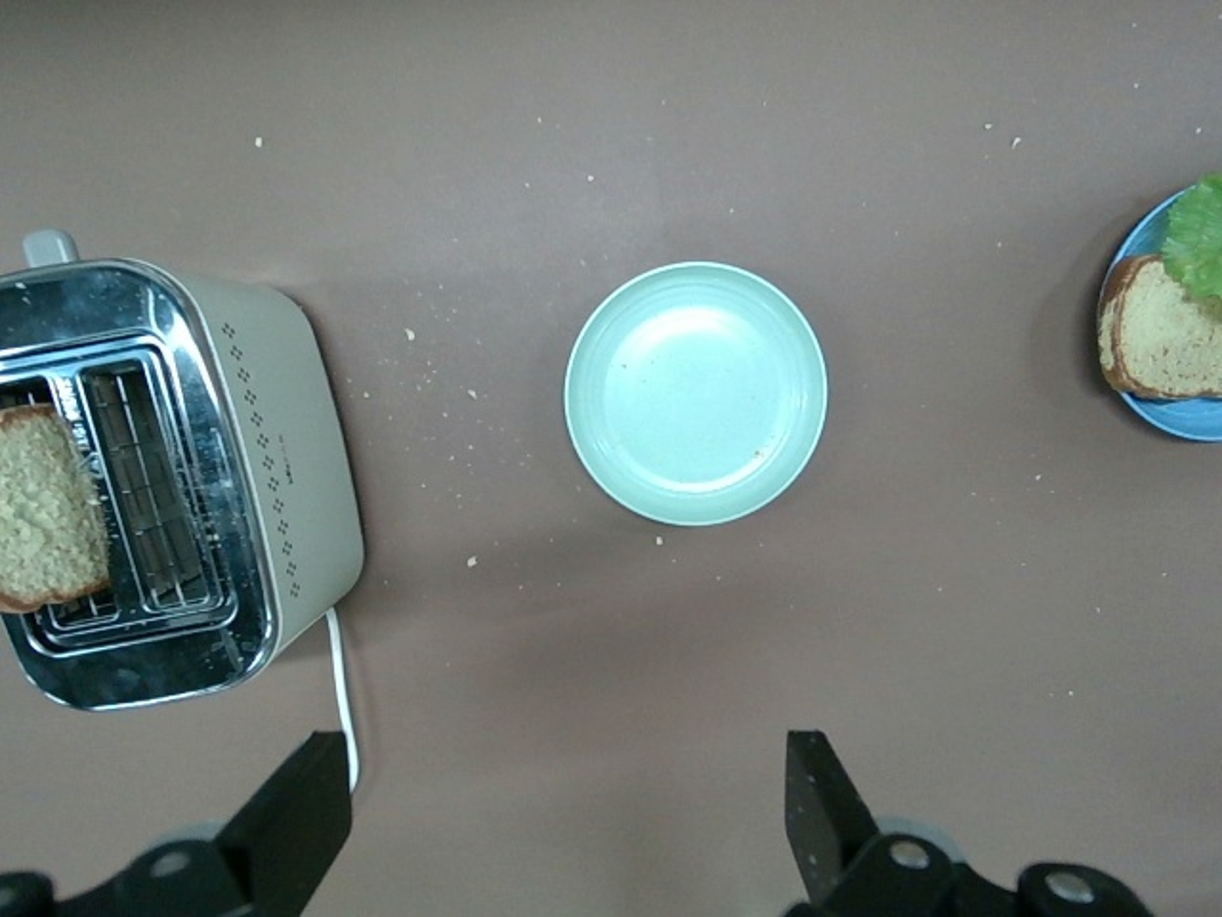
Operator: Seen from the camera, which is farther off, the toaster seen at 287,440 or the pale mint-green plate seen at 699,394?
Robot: the pale mint-green plate
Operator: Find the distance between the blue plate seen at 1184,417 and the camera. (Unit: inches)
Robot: ~22.5 inches
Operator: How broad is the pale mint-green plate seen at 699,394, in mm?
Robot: ~200 millimeters
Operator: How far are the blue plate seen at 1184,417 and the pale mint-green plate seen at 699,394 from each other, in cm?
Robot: ~37.9 centimeters
